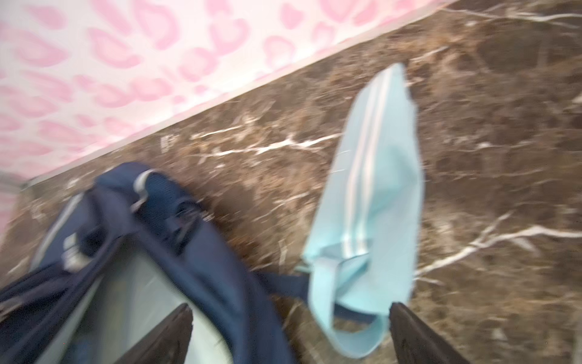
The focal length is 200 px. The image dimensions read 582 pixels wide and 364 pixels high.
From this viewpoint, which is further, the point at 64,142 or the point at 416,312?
the point at 64,142

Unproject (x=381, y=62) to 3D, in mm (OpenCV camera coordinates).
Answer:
(133, -159, 291)

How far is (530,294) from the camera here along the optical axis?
172 millimetres

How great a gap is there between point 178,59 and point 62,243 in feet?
0.974

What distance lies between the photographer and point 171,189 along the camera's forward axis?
0.864ft

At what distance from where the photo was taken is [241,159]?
32.0cm

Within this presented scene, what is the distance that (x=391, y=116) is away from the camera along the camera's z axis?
0.196m

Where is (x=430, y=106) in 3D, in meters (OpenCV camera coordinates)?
(0.173, -0.086, 0.249)

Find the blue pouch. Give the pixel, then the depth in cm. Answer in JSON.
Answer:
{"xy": [371, 189], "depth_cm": 18.9}

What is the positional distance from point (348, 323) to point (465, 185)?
180 mm

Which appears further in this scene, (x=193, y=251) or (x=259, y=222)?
(x=259, y=222)

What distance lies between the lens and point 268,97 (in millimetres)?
342

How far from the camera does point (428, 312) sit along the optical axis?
0.624ft

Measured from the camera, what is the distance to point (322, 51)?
1.116 ft

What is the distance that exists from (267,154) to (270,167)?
21 mm

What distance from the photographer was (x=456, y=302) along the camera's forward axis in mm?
186

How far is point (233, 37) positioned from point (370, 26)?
0.217m

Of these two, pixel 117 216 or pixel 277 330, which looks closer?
pixel 277 330
